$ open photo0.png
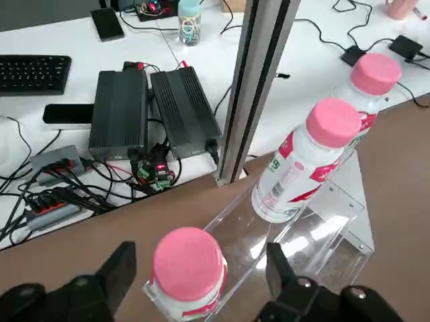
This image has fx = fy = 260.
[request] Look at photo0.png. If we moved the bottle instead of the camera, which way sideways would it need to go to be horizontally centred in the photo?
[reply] left
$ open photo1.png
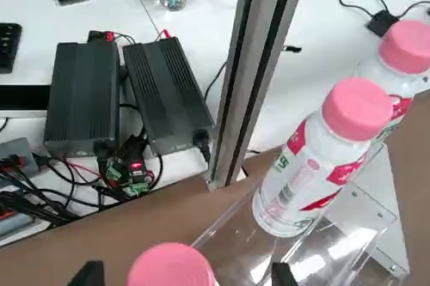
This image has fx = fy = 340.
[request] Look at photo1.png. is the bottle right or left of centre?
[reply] right
